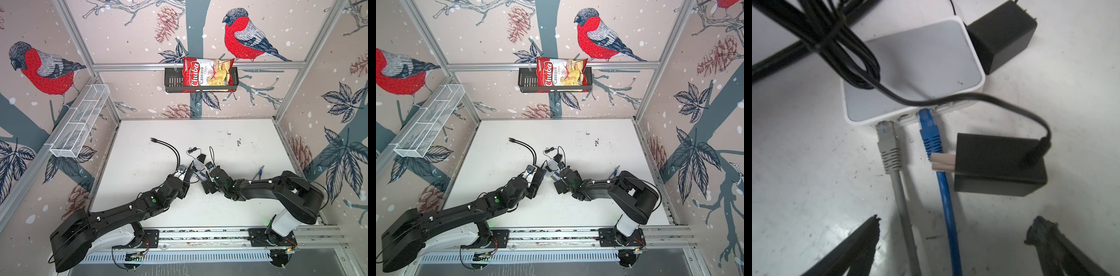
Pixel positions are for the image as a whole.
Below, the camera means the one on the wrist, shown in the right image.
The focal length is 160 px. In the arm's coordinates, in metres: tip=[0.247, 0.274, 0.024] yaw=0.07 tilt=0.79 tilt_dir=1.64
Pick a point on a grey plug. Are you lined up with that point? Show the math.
Grey plug: at (888, 138)
Spot straight below the gripper: (954, 221)
Offset right in the image ≈ -0.048 m
Offset up in the image ≈ 0.051 m
Image right, in the arm's axes = (cos(yaw), sin(yaw)) = (cos(0.07), sin(0.07)) = (0.998, 0.070)
Image up, in the arm's axes = (-sin(yaw), cos(yaw)) = (-0.070, 0.998)
Move = offset right × image right + offset up × image up = -0.048 × (0.998, 0.070) + 0.051 × (-0.070, 0.998) = (-0.051, 0.048) m
New position = tip + move = (0.247, 0.274) + (-0.051, 0.048) = (0.196, 0.322) m
Distance to move = √((-0.051)² + 0.048²) = 0.070 m
Lined up (within 0.02 m)? 0.070 ≥ 0.02, so no
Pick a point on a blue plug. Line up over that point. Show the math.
Blue plug: at (927, 124)
Spot straight below the gripper: (954, 221)
Offset right in the image ≈ -0.020 m
Offset up in the image ≈ 0.062 m
Image right, in the arm's axes = (cos(yaw), sin(yaw)) = (cos(0.07), sin(0.07)) = (0.998, 0.070)
Image up, in the arm's axes = (-sin(yaw), cos(yaw)) = (-0.070, 0.998)
Move = offset right × image right + offset up × image up = -0.020 × (0.998, 0.070) + 0.062 × (-0.070, 0.998) = (-0.024, 0.060) m
New position = tip + move = (0.247, 0.274) + (-0.024, 0.060) = (0.223, 0.334) m
Distance to move = √((-0.024)² + 0.060²) = 0.065 m
Lined up before the move (within 0.02 m)? 0.065 ≥ 0.02, so no
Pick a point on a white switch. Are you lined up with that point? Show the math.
White switch: at (918, 67)
Spot straight below the gripper: (954, 221)
Offset right in the image ≈ -0.027 m
Offset up in the image ≈ 0.101 m
Image right, in the arm's axes = (cos(yaw), sin(yaw)) = (cos(0.07), sin(0.07)) = (0.998, 0.070)
Image up, in the arm's axes = (-sin(yaw), cos(yaw)) = (-0.070, 0.998)
Move = offset right × image right + offset up × image up = -0.027 × (0.998, 0.070) + 0.101 × (-0.070, 0.998) = (-0.034, 0.099) m
New position = tip + move = (0.247, 0.274) + (-0.034, 0.099) = (0.213, 0.373) m
Distance to move = √((-0.034)² + 0.099²) = 0.105 m
Lined up (within 0.02 m)? 0.105 ≥ 0.02, so no
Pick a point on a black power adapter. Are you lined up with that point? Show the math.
Black power adapter: at (996, 164)
Spot straight below the gripper: (954, 221)
Offset right in the image ≈ 0.024 m
Offset up in the image ≈ 0.030 m
Image right, in the arm's axes = (cos(yaw), sin(yaw)) = (cos(0.07), sin(0.07)) = (0.998, 0.070)
Image up, in the arm's axes = (-sin(yaw), cos(yaw)) = (-0.070, 0.998)
Move = offset right × image right + offset up × image up = 0.024 × (0.998, 0.070) + 0.030 × (-0.070, 0.998) = (0.022, 0.032) m
New position = tip + move = (0.247, 0.274) + (0.022, 0.032) = (0.269, 0.306) m
Distance to move = √(0.022² + 0.032²) = 0.039 m
Lined up (within 0.02 m)? 0.039 ≥ 0.02, so no
